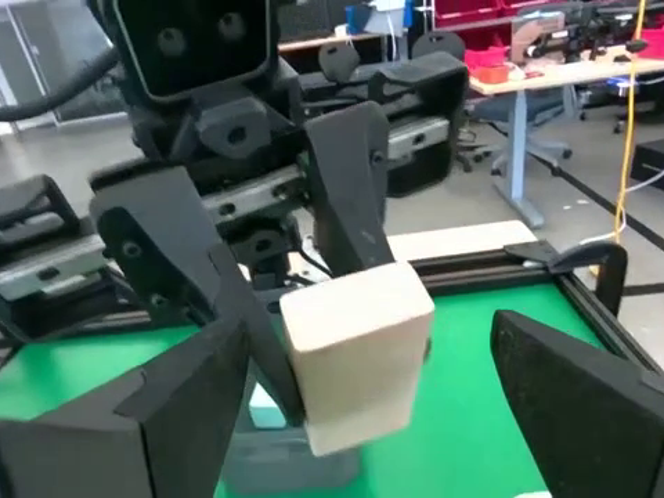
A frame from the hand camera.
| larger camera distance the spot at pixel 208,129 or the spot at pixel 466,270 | spot at pixel 466,270 |
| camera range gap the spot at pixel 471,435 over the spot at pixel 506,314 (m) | 0.289 |
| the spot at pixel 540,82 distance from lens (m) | 2.068 |
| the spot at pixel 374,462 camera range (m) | 0.380 |
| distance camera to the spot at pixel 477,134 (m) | 3.668 |
